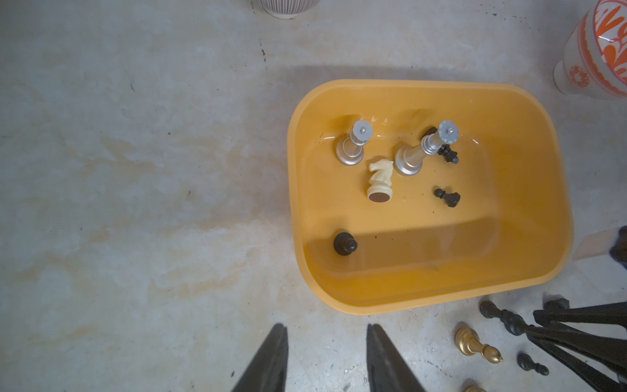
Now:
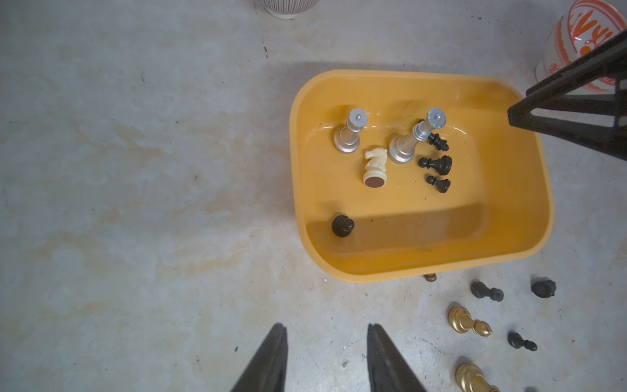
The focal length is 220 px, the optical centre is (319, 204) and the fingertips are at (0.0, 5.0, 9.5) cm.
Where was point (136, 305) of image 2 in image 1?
[128, 330]
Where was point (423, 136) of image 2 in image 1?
[432, 149]
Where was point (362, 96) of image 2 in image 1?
[368, 106]
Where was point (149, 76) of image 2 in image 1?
[139, 84]
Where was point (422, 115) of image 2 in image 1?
[431, 123]
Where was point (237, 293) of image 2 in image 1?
[234, 316]
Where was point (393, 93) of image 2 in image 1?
[401, 103]
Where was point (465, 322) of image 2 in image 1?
[473, 345]
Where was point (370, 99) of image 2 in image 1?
[375, 109]
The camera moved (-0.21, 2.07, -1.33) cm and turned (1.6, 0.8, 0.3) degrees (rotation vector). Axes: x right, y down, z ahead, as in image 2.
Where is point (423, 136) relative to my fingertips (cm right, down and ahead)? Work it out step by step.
In image 1: (432, 149)
Lens distortion: small
With the camera's turn undone = (432, 149) rotated by (-1.6, -0.8, -0.3) degrees = (427, 155)
Disparity in y = 155 − 136 = 19 px
Pixels from centre = 155 − 204 = -49 px
Depth = (focal length × move down − pixels from centre × move ahead) ÷ disparity = (220 × 2.07 − (-49) × (-1.33)) ÷ 19 = (455.4 − 65.17) ÷ 19 = 390.23 ÷ 19 = 20.5 cm
Right of the camera ≈ 9.7 cm
Down from the camera ≈ -6.0 cm
From the fingertips = (right, down, depth) − fingertips = (9.7, -6.0, 20.5) − (0.0, 5.0, 9.5) = (9.7, -11.0, 11.0) cm
Between the fingers? no
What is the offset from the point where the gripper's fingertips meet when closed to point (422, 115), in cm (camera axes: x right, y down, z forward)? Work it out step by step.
In image 1: (431, 123)
Lens distortion: small
With the camera's turn undone = (431, 123) rotated by (-1.6, -0.8, -0.3) degrees = (426, 130)
Disparity in y = 130 − 115 = 15 px
Pixels from centre = 130 − 204 = -74 px
Depth = (focal length × move down − pixels from centre × move ahead) ÷ disparity = (220 × 2.07 − (-74) × (-1.33)) ÷ 15 = (455.4 − 98.42) ÷ 15 = 356.98 ÷ 15 = 23.8 cm
Right of the camera ≈ 11.1 cm
Down from the camera ≈ -9.1 cm
From the fingertips = (right, down, depth) − fingertips = (11.1, -9.1, 23.8) − (0.0, 5.0, 9.5) = (11.1, -14.1, 14.3) cm
Between the fingers? no
